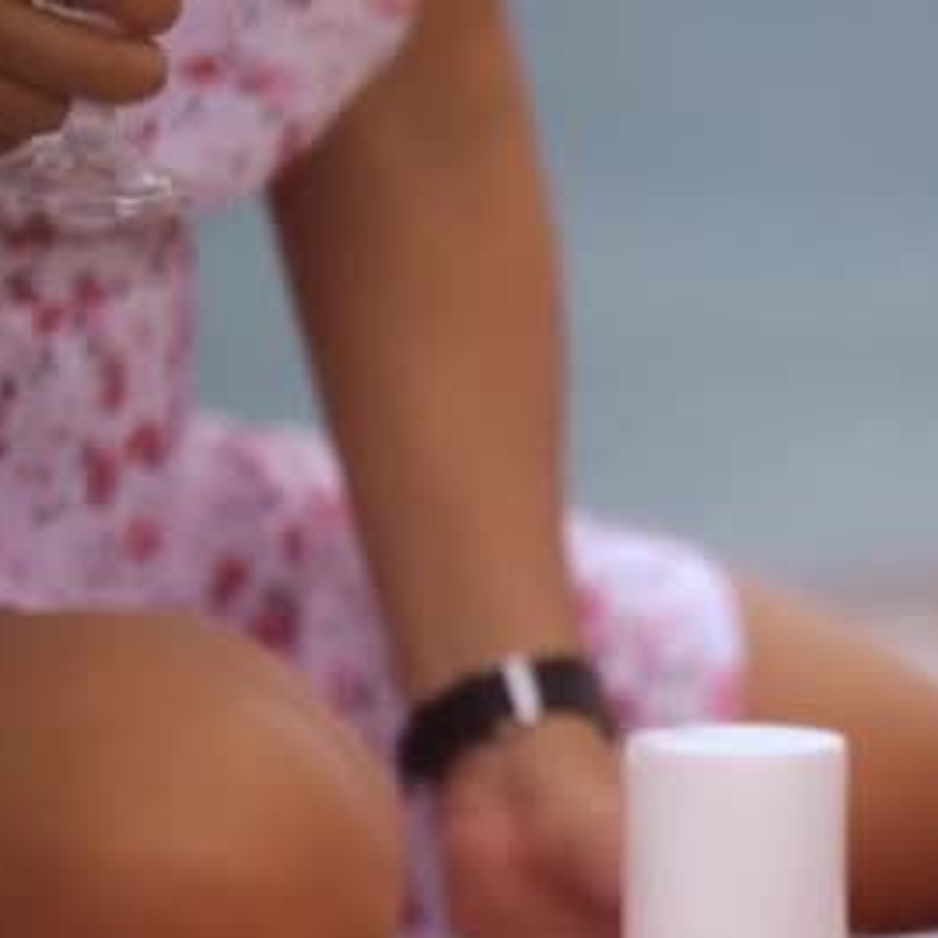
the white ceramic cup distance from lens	124 cm
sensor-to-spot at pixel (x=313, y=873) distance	132 cm
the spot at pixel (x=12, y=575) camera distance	146 cm
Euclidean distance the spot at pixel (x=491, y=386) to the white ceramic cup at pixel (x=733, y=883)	36 cm
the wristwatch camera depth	150 cm
